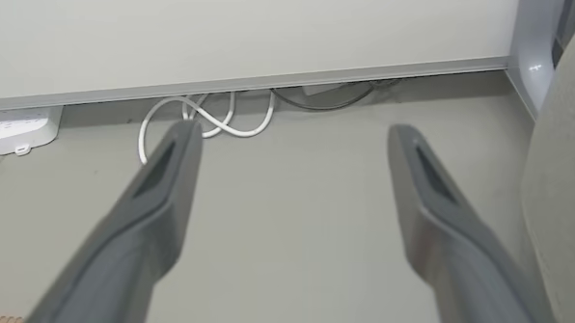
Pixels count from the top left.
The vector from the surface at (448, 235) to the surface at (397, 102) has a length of 61.4 cm.
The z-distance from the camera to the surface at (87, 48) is 60.1 cm.
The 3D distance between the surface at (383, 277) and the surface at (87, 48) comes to 45.5 cm.
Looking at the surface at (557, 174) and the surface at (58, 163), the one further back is the surface at (58, 163).
